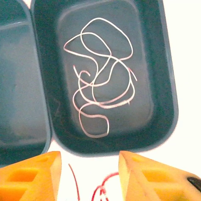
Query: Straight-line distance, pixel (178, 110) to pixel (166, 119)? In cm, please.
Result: 2.4 cm
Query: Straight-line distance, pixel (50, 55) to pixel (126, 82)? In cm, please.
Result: 12.3 cm
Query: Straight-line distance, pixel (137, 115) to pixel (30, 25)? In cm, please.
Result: 19.9 cm
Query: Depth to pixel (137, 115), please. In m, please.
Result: 0.263 m
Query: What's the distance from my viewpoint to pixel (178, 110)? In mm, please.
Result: 200 mm
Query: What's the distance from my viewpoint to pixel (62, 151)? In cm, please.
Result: 28.5 cm
